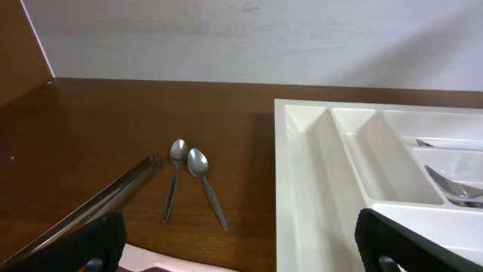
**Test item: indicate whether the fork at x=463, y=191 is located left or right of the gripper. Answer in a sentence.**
Relative to my fingers, the fork at x=463, y=191 is on my right.

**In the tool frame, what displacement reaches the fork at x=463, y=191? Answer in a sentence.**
The TCP reaches the fork at x=463, y=191 after a tool-frame translation of 11.6 in to the right, 5.3 in down and 7.4 in forward.

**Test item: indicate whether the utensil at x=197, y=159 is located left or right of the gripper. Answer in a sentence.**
Relative to my fingers, the utensil at x=197, y=159 is on my left.

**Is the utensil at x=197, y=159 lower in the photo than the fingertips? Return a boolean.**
False.

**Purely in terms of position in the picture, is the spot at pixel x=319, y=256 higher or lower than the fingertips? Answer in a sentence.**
The spot at pixel x=319, y=256 is lower in the picture.

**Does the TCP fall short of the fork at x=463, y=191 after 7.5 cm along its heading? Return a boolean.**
True

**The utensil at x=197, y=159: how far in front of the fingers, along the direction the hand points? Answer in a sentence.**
Along where the gripper points, the separation between its tips and the utensil at x=197, y=159 is 8.9 in.

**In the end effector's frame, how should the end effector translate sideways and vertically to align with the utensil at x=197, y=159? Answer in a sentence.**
To line the gripper up with the utensil at x=197, y=159 in its own frame, it should move 2.5 in to the left and 4.3 in down.

